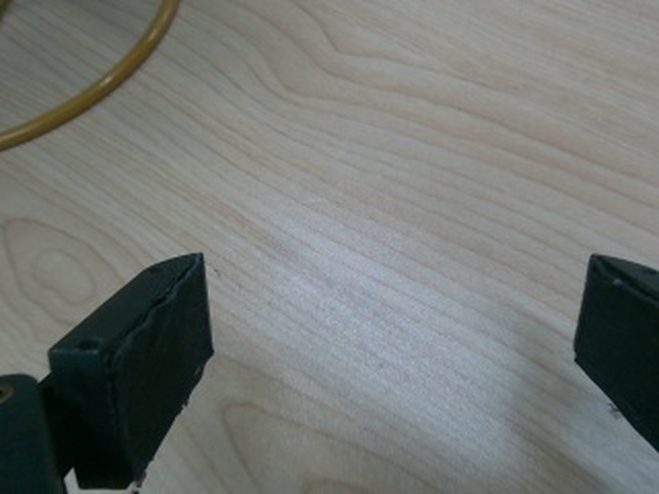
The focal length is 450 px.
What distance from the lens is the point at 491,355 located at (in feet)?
0.37

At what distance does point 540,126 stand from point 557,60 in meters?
0.03

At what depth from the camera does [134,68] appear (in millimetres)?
173

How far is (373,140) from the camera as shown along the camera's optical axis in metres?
0.15

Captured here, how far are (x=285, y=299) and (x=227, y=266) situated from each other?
0.068 feet

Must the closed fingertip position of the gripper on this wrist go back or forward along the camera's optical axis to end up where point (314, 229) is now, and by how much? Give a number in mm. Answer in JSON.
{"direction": "forward", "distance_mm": 23}

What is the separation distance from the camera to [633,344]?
0.07 metres

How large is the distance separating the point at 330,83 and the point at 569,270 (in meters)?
0.10

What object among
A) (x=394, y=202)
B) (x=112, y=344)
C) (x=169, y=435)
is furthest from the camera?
(x=394, y=202)

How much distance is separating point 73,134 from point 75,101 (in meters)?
0.01

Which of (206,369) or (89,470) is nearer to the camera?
(89,470)

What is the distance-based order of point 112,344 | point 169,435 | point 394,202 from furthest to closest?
point 394,202 → point 169,435 → point 112,344

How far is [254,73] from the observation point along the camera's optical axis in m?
0.17

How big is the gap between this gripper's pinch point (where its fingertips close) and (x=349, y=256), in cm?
2.1

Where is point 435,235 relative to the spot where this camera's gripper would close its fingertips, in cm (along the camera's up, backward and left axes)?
(1.0, -1.8, -1.6)

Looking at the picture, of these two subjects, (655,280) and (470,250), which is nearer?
(655,280)

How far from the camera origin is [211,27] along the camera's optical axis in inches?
7.02

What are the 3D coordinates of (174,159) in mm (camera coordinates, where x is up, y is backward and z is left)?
(29, -152, 52)

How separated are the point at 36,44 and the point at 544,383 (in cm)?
22.1

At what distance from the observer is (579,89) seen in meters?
0.14

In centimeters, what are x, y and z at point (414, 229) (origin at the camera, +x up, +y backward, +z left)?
(0.5, -13.1, -2.5)

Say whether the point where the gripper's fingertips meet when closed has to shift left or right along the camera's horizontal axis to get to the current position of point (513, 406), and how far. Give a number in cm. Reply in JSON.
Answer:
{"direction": "right", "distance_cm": 3.0}

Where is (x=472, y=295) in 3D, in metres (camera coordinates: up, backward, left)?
(-0.013, -0.120, -0.039)

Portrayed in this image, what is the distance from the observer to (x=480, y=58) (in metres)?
0.16

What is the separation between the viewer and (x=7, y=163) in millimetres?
160

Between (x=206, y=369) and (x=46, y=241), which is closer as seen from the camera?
(x=206, y=369)

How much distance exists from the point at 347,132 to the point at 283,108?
25mm
